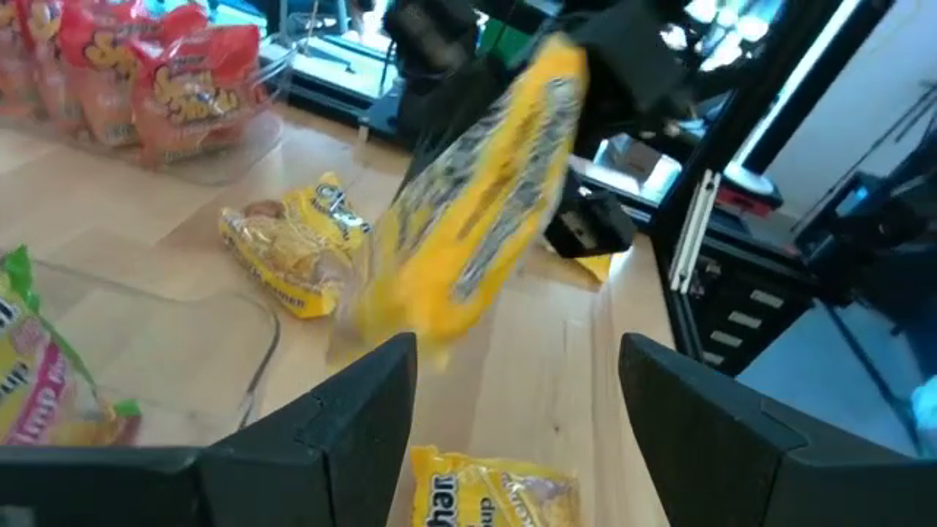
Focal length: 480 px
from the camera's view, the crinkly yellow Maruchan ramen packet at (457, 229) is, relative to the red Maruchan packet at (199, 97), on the right.
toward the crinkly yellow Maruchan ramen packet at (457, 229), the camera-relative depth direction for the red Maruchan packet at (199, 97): closer
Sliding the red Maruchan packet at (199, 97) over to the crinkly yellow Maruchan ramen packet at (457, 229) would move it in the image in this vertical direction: down.
